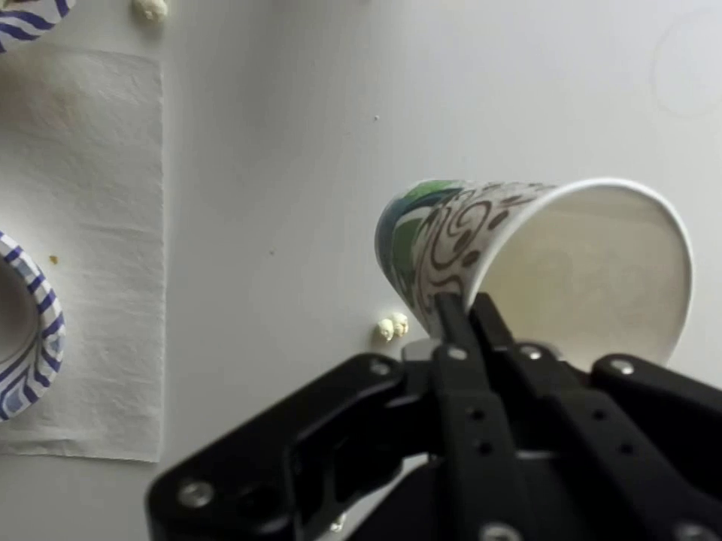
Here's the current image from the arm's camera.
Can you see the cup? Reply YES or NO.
YES
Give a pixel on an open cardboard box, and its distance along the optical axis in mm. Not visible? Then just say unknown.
unknown
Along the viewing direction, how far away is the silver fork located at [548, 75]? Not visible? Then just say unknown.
unknown
